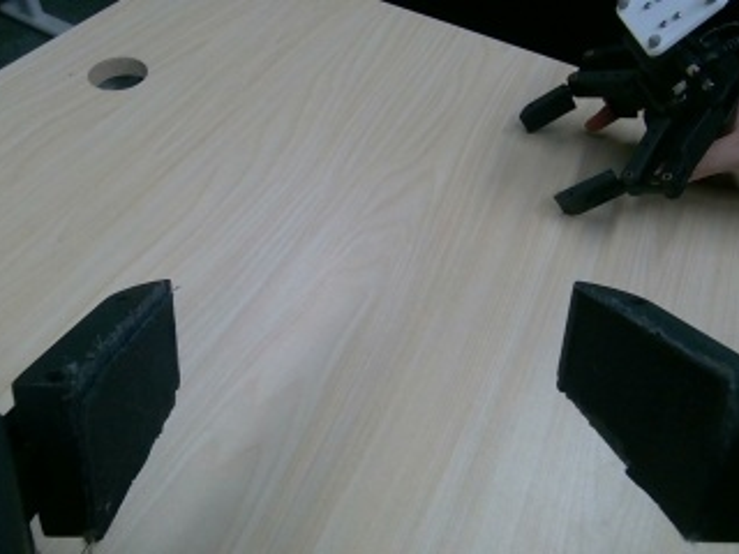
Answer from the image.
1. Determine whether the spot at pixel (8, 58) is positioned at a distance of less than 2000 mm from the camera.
yes
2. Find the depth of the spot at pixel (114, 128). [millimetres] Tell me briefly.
The spot at pixel (114, 128) lies at roughly 375 mm from the camera.
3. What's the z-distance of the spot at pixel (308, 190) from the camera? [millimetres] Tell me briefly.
The spot at pixel (308, 190) has a depth from the camera of 362 mm.
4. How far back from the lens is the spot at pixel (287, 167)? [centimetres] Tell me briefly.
The spot at pixel (287, 167) has a depth from the camera of 37.3 cm.
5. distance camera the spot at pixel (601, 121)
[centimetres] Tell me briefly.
The spot at pixel (601, 121) has a depth from the camera of 41.0 cm.
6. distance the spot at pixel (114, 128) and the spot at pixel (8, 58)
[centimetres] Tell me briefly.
From the spot at pixel (114, 128) to the spot at pixel (8, 58) it is 153.5 cm.
